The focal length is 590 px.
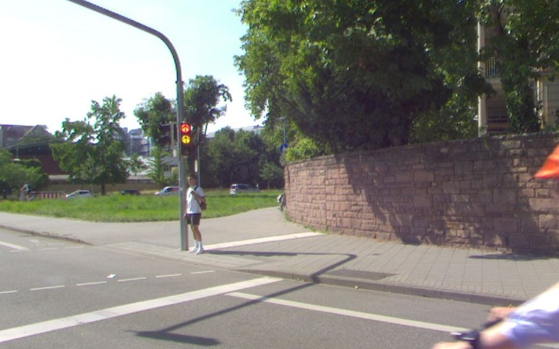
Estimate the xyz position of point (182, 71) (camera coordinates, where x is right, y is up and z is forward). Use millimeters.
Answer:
(-2445, 2524, 15399)

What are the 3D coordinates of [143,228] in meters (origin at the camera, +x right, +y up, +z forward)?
(-4.83, -1.88, 21.67)

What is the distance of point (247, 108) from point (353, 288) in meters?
30.9

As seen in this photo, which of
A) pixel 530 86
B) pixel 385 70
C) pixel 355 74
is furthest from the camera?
pixel 355 74

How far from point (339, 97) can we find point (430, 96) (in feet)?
7.89

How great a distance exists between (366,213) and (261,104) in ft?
75.6

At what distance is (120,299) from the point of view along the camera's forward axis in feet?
28.2

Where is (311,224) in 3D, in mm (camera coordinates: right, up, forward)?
(1113, -1636, 19998)

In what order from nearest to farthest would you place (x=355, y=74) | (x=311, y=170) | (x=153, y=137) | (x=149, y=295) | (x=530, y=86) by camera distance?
(x=149, y=295) < (x=530, y=86) < (x=355, y=74) < (x=311, y=170) < (x=153, y=137)

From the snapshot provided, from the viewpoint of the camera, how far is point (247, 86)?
4395 cm

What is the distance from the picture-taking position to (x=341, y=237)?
16400 millimetres

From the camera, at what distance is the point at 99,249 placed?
16399 millimetres

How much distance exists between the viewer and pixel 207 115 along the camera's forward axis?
53.5 metres

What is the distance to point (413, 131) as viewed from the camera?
16.3 meters

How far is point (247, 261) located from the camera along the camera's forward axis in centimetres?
1279

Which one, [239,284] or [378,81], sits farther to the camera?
[378,81]

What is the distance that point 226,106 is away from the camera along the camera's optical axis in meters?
54.4

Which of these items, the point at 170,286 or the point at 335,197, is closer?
the point at 170,286

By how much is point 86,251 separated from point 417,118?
9.47 meters

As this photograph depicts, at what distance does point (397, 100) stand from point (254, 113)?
23.9m

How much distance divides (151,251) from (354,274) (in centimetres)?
720

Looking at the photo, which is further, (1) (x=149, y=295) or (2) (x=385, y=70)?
(2) (x=385, y=70)

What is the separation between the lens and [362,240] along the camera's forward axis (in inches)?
602
